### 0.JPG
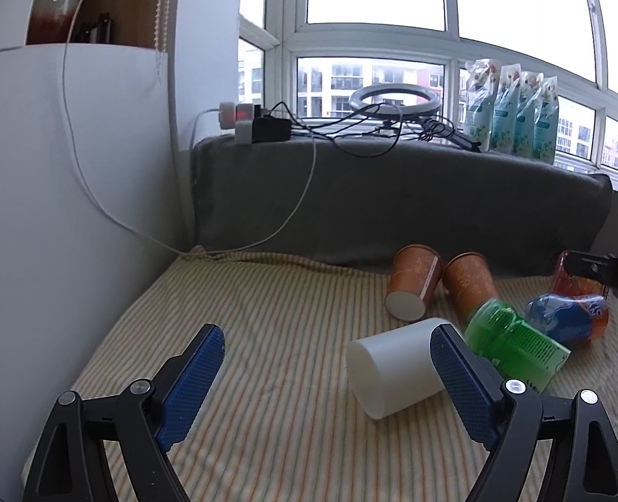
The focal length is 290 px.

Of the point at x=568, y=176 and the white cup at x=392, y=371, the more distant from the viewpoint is the point at x=568, y=176.
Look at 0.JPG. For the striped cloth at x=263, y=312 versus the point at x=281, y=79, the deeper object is the point at x=281, y=79.
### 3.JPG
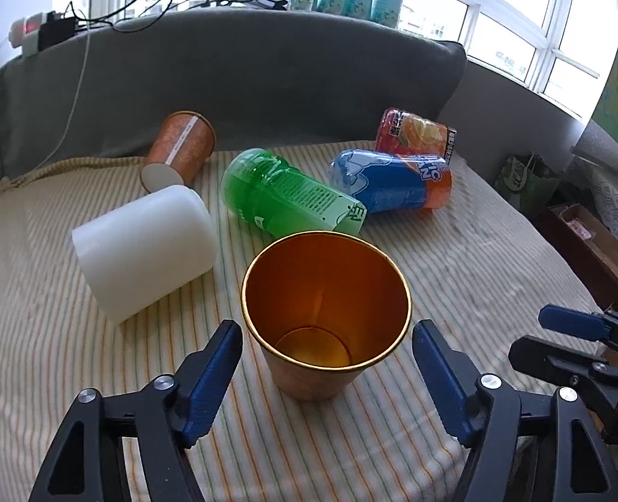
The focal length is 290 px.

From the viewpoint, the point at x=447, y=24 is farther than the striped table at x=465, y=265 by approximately 28 inches.
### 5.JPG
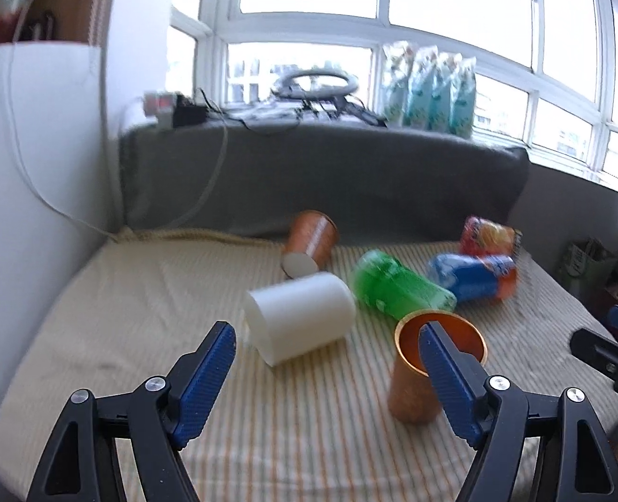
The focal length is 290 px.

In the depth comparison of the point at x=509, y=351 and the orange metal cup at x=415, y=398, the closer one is the orange metal cup at x=415, y=398.
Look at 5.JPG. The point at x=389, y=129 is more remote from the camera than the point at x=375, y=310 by 5 inches.
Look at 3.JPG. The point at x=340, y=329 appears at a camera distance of 7 inches.
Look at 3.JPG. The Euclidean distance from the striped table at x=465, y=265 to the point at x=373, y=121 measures 12 inches.
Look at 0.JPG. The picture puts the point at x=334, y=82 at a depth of 42 inches.
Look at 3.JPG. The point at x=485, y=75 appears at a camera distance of 17 inches.
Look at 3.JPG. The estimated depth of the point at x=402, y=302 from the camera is 5 inches.
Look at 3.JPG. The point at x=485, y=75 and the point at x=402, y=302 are 23 inches apart.
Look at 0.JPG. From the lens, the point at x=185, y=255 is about 19 inches away.
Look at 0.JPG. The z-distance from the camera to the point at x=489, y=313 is 10 inches.
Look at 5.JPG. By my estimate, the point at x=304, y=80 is 30 inches from the camera.
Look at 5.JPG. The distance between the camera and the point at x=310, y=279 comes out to 11 inches.
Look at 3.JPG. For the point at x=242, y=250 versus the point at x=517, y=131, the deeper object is the point at x=517, y=131.
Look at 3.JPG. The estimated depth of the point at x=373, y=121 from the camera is 18 inches.
